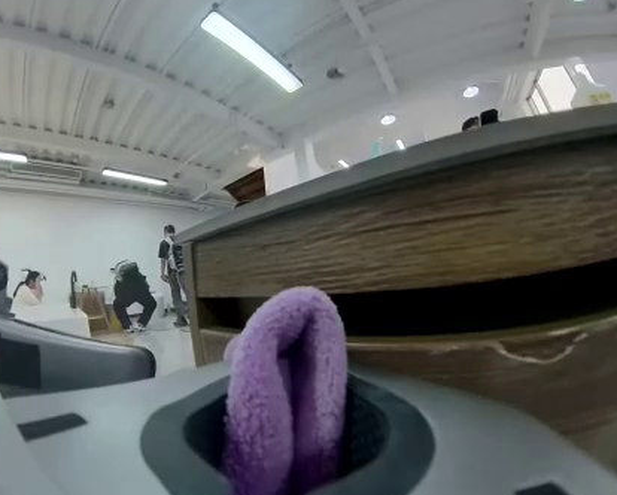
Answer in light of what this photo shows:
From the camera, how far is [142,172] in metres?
3.278

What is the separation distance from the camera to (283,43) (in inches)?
69.18

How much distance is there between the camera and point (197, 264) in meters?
0.191

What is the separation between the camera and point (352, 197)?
0.384 ft

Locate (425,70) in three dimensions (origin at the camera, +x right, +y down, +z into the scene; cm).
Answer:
(147.2, -215.7, 219.4)

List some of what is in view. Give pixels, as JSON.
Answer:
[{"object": "purple cloth", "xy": [289, 385]}]

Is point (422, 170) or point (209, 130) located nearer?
point (422, 170)

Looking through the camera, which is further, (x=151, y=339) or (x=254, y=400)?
(x=151, y=339)

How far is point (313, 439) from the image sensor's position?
2.81 inches

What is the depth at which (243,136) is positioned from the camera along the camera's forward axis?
3.238 meters

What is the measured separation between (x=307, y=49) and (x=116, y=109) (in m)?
2.383

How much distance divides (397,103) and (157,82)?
2.787 metres

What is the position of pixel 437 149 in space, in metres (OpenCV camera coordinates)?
(0.058, -0.044, 0.090)

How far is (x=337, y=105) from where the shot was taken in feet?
9.270

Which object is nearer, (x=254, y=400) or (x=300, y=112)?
(x=254, y=400)

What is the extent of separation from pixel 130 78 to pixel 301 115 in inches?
87.56

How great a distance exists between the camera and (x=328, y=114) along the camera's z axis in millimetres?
2936

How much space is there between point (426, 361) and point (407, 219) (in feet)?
0.229
